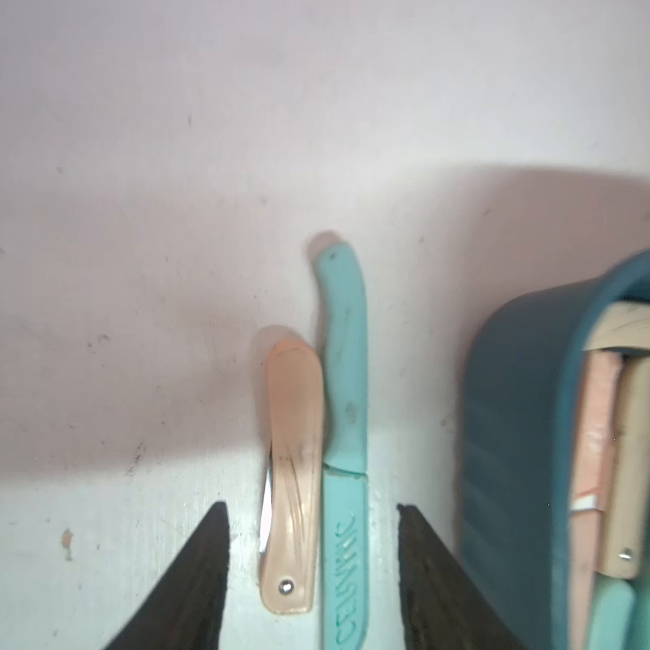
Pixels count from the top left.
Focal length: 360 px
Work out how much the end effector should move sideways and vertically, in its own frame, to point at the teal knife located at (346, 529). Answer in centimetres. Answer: The sideways and vertical offset from the gripper's axis to the teal knife located at (346, 529) is 1.5 cm to the right and 4.8 cm down.
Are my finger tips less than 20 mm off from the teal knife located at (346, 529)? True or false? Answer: false
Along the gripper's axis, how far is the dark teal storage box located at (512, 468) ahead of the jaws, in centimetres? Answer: The remaining forward travel before the fingers are even with the dark teal storage box located at (512, 468) is 2.4 cm.
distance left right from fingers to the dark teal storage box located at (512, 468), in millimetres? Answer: For the fingers to line up with the dark teal storage box located at (512, 468), the hand should shift 67 mm to the right.
